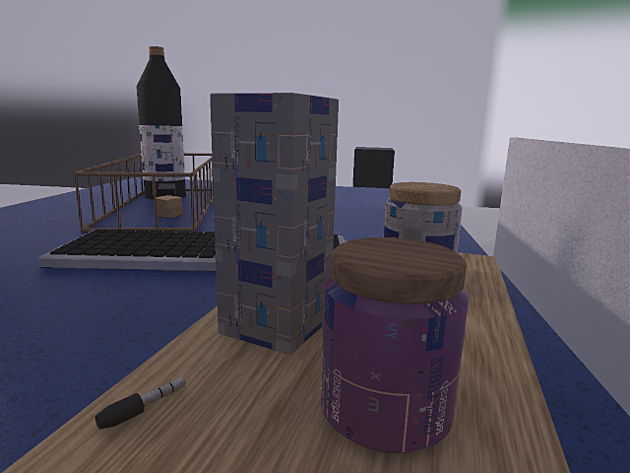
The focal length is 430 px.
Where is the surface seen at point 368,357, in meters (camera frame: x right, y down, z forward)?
(0.027, 0.060, 0.214)

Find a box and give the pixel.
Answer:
(273, 214)

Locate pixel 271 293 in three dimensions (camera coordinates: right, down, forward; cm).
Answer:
(-3.2, 4.2, 31.9)

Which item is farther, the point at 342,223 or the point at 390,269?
the point at 342,223

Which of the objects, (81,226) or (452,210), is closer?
(452,210)

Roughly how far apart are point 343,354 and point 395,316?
0.038 metres

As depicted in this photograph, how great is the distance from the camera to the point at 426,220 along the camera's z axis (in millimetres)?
456

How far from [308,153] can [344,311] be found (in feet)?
0.430

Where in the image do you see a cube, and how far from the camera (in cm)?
[169,206], 75.3 cm

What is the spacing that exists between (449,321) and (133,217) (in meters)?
0.676

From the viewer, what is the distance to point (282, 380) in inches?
11.51

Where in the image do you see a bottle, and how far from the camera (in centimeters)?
(160,124), 89.0 centimeters

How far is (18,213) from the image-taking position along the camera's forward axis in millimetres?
767

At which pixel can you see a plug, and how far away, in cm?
(134, 405), 24.9 cm

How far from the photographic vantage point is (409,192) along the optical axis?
1.509 feet

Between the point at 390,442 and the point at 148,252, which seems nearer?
the point at 390,442

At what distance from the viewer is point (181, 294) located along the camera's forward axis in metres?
0.434

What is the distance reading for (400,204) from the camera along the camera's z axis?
470 mm

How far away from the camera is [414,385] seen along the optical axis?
214 millimetres

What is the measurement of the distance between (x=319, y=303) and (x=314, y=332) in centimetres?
2.5

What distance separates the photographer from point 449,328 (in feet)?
0.697
